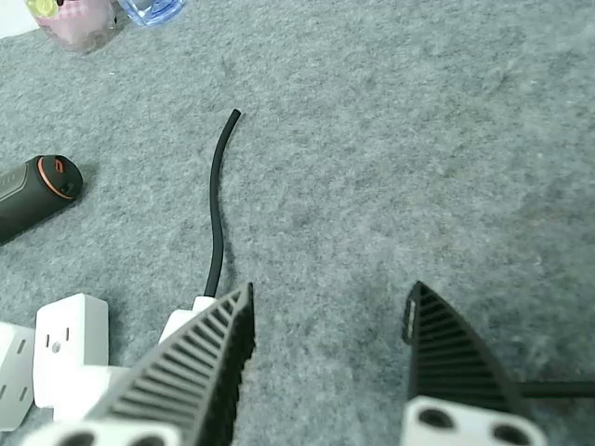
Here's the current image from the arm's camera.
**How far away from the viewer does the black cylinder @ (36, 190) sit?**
Around 26.5 centimetres

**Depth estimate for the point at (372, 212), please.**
Around 20.1 centimetres

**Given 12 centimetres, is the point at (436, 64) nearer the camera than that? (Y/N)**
N

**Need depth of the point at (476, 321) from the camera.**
Around 16.3 centimetres

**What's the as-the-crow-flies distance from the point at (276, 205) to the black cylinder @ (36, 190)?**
Around 15.8 centimetres

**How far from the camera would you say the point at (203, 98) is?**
Around 29.4 centimetres

